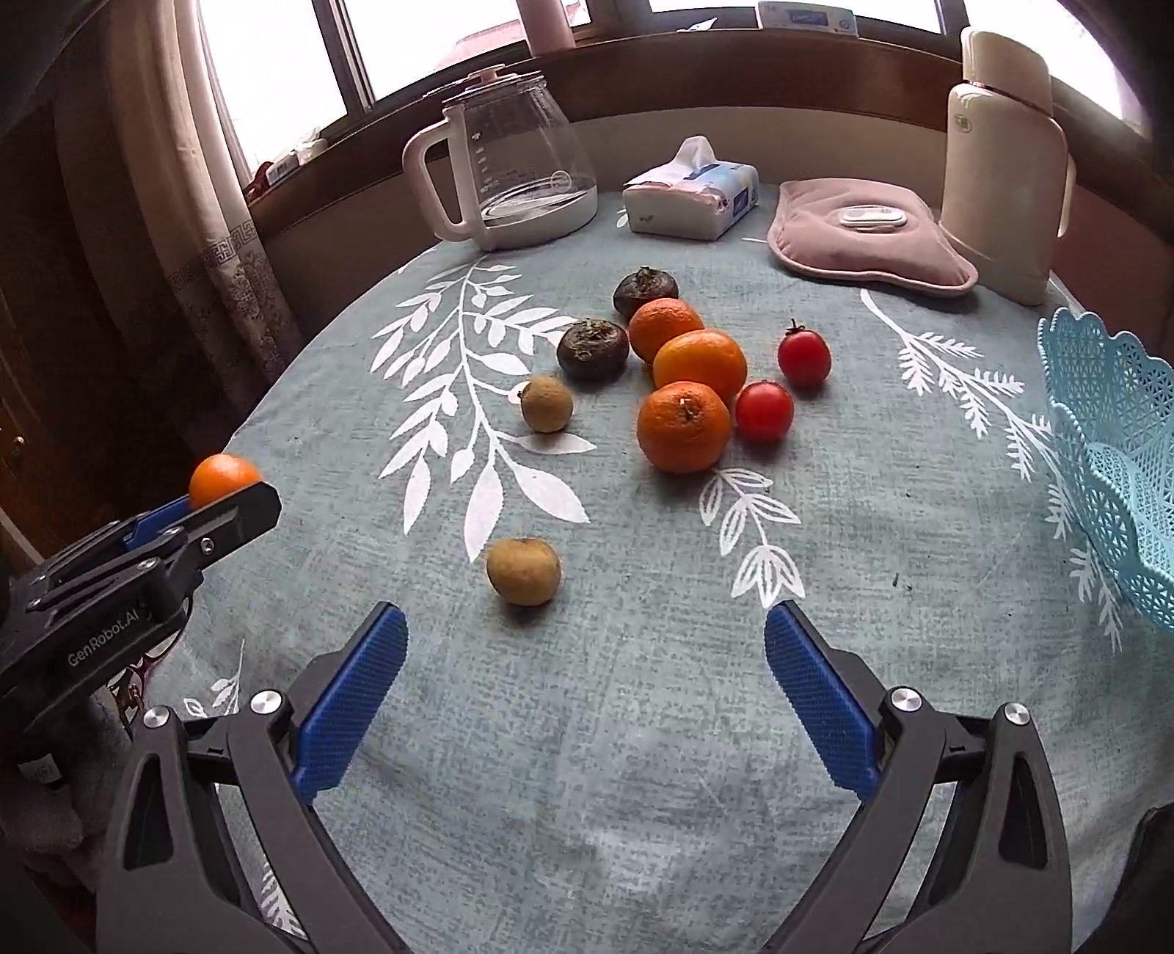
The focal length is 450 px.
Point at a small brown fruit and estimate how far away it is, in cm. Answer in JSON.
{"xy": [523, 571], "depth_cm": 15.5}
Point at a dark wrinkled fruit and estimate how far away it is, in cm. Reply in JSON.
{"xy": [642, 286], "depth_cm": 26.5}
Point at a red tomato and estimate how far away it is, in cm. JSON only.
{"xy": [764, 412], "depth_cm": 18.0}
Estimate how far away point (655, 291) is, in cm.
26.4
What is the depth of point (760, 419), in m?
0.181
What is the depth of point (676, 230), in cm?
35.6
